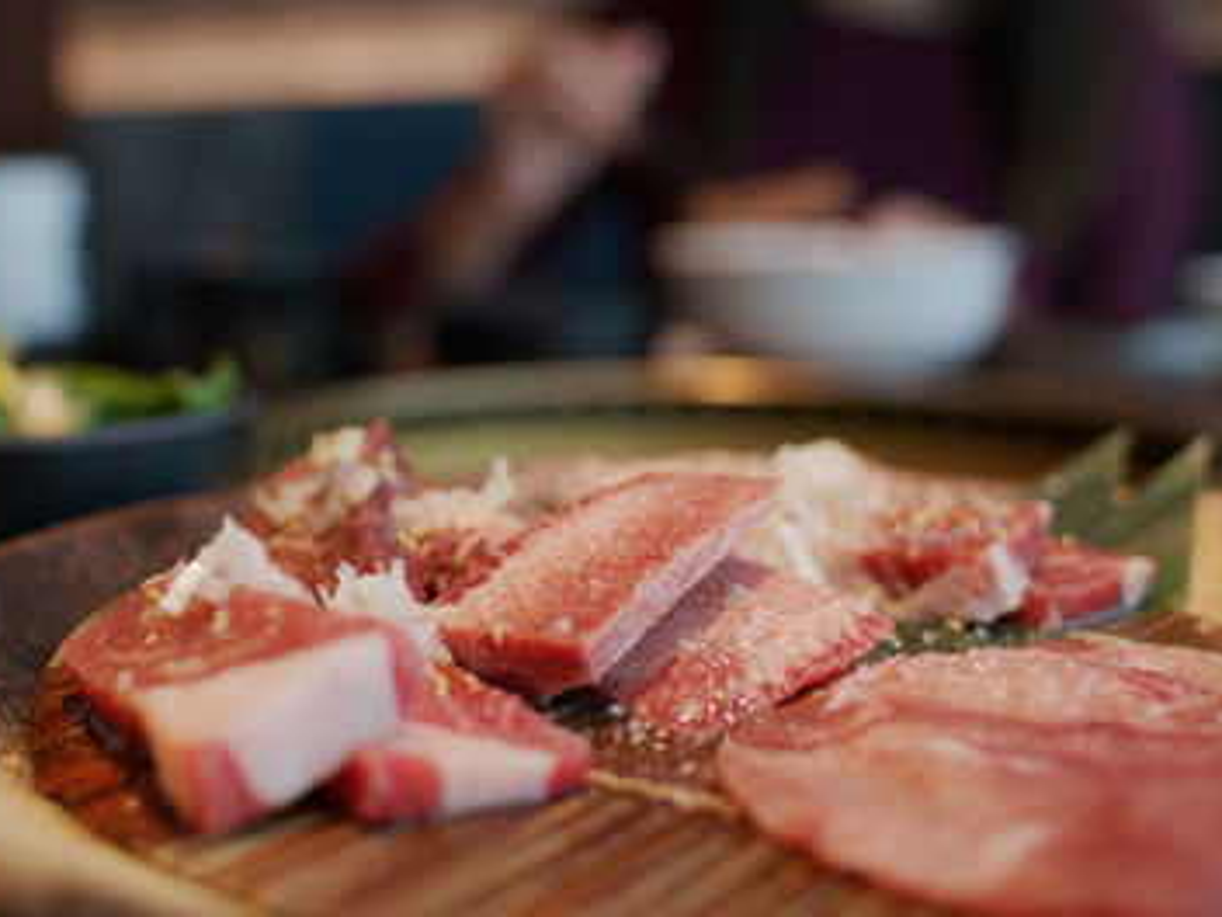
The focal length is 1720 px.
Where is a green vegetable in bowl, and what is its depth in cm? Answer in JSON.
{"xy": [8, 390], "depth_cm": 41.4}
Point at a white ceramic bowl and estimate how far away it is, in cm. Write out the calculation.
Location: (841, 290)
Opposite edges: (661, 276), (1008, 300)
Apparent size = √((1008 − 661)² + (300 − 276)²) = 348 px
Actual size ≈ 13.0 cm
Depth = focal length × actual size ÷ apparent size = 1720 × 13.0 ÷ 348 = 64.3 cm
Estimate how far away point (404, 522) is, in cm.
33.6
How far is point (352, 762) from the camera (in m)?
0.27
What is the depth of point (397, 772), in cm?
26.4
